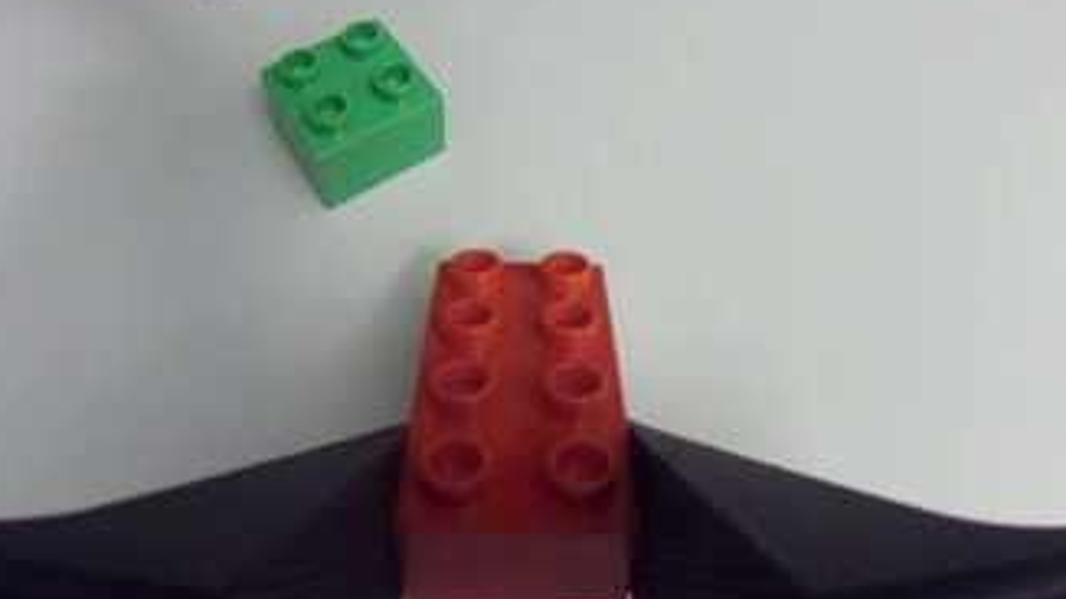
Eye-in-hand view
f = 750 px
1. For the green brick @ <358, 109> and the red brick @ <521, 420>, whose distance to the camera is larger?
The green brick
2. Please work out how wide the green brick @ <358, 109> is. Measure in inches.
~1.3 inches
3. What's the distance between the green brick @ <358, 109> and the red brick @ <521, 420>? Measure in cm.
~8.0 centimetres
